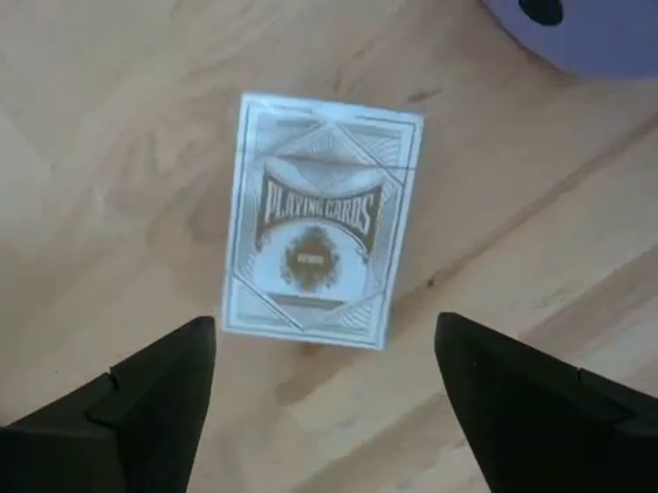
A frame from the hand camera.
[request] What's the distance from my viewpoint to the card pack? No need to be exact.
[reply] Depth: 16 cm.
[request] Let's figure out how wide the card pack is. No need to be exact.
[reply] My estimate is 6 cm.
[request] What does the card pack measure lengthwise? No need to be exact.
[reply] It's 9 cm long.
